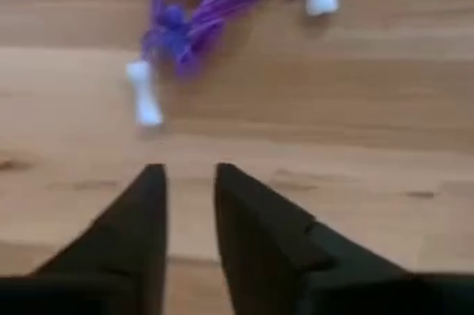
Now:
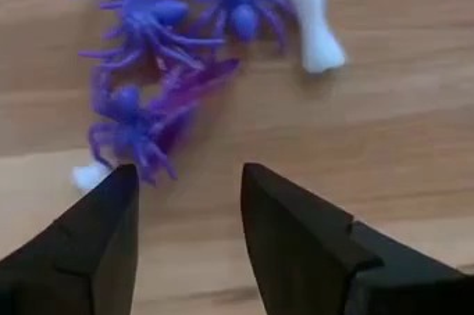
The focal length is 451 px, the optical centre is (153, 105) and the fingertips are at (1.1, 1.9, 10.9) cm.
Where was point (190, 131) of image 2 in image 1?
[216, 44]
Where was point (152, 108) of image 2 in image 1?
[190, 23]
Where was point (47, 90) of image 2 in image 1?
[117, 1]
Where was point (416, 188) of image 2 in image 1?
[382, 120]
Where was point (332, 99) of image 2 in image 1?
[326, 37]
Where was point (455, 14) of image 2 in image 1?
out of view
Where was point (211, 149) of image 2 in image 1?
[230, 64]
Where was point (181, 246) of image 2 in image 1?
[198, 137]
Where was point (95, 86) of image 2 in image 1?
[152, 2]
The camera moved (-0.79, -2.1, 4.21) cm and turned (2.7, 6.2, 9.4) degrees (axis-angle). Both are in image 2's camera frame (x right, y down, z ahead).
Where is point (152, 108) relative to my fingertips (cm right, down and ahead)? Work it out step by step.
In image 1: (190, 23)
Lens distortion: small
Without the rotation = (190, 23) rotated by (-2.7, -6.2, -9.4) degrees = (129, 44)
Disparity in y = 44 − 108 = -64 px
Pixels from centre = 44 − 105 = -61 px
Depth = (focal length × move down − pixels from centre × move ahead) / disparity = (451 × (-2.1) − (-61) × 4.21) / (-64) = (-947.1 − (-256.81)) / (-64) = -690.29 / (-64) = 10.8 cm
Right of the camera = (x − centre x) × depth / focal length = (152 − 153) × 10.8 / 451 = 0.0 cm
Down from the camera = (y − centre y) × depth / focal length = (108 − 105) × 10.8 / 451 = 0.1 cm
Offset = (right, down, depth) − fingertips = (0.0, 0.1, 10.8) − (1.1, 1.9, 10.9) = (-1.1, -1.8, -0.1) cm
Between the fingers? maybe
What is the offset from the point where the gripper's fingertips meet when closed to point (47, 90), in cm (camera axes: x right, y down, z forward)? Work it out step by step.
In image 1: (117, 1)
Lens distortion: small
Without the rotation = (117, 1) rotated by (-2.7, -6.2, -9.4) degrees = (53, 33)
Disparity in y = 33 − 90 = -57 px
Pixels from centre = 33 − 105 = -72 px
Depth = (focal length × move down − pixels from centre × move ahead) / disparity = (451 × (-2.1) − (-72) × 4.21) / (-57) = (-947.1 − (-303.12)) / (-57) = -643.98 / (-57) = 11.3 cm
Right of the camera = (x − centre x) × depth / focal length = (47 − 153) × 11.3 / 451 = -2.7 cm
Down from the camera = (y − centre y) × depth / focal length = (90 − 105) × 11.3 / 451 = -0.4 cm
Offset = (right, down, depth) − fingertips = (-2.7, -0.4, 11.3) − (1.1, 1.9, 10.9) = (-3.8, -2.3, 0.4) cm
Between the fingers? no
